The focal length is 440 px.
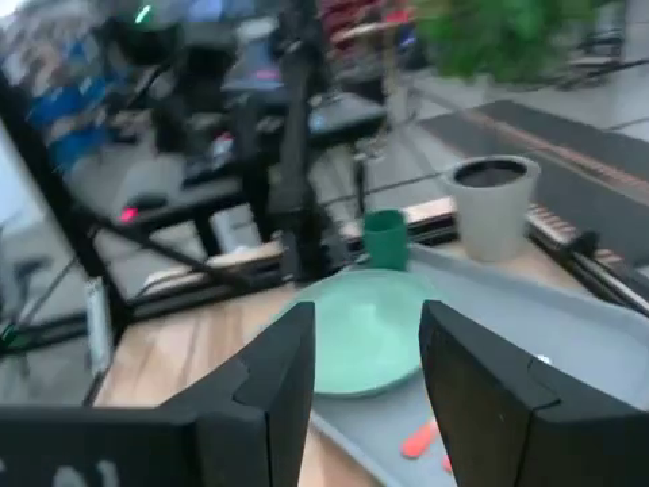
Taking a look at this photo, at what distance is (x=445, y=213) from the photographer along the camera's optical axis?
92.1cm

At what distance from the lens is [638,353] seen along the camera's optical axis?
0.50m

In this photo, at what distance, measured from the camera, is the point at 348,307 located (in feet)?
2.32

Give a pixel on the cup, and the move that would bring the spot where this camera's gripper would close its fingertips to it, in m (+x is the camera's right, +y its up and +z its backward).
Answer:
[386,240], offset (0.087, 0.025, -0.595)

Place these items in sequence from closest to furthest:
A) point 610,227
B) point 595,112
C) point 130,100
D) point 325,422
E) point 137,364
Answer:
point 130,100 → point 325,422 → point 137,364 → point 610,227 → point 595,112

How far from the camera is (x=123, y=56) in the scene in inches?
17.90

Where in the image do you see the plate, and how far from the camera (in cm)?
[365,337], 63.5 cm

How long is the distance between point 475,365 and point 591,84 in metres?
5.28

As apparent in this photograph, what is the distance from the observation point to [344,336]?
0.65m

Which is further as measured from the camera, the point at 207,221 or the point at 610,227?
the point at 610,227

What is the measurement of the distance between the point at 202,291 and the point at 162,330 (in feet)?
0.34

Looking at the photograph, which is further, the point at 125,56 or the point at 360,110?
the point at 360,110

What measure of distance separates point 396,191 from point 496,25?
9.197ft

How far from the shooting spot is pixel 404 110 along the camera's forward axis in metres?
4.74

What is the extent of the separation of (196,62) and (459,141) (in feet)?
12.54

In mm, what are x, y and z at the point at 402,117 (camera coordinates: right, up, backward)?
(827, 1342, -4678)

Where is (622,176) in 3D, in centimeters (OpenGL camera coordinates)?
(194.1, 43.6, -283.1)

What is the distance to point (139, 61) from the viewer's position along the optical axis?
0.46 meters

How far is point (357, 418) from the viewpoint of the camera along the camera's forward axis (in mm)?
511
